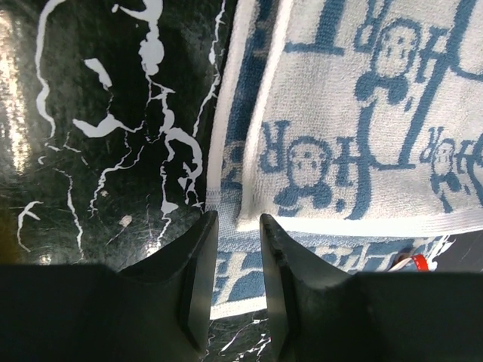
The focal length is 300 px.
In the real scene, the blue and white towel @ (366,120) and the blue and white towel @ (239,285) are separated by 128 millimetres, point to point.
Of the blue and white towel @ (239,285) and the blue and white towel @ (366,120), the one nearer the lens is the blue and white towel @ (366,120).
